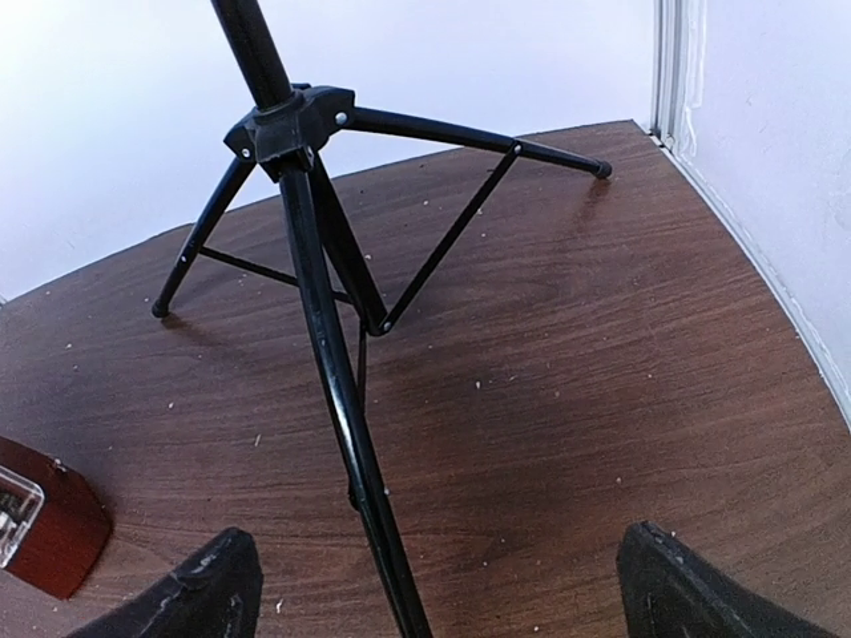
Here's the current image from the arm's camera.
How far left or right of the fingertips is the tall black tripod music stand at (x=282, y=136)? left 66 millimetres
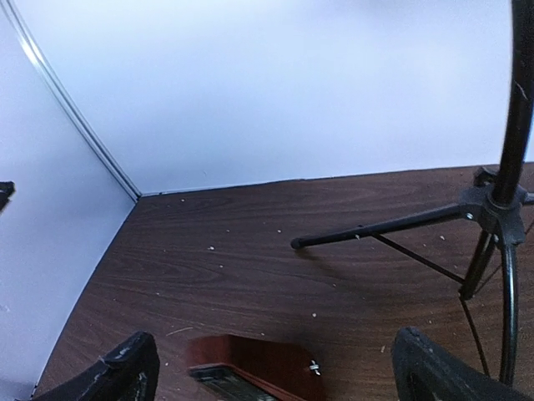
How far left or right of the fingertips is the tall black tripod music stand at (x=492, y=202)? right 171 millimetres
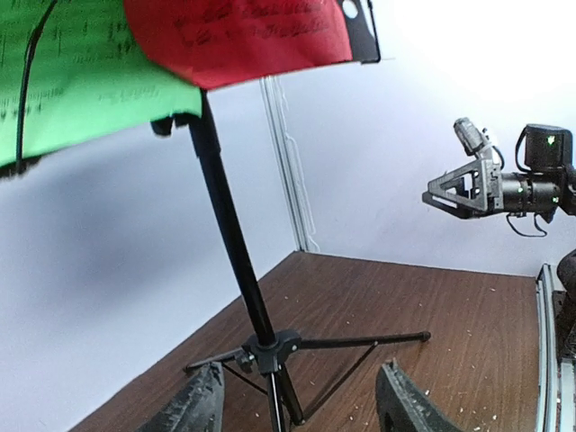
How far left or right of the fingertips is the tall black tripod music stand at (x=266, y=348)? left 35 millimetres
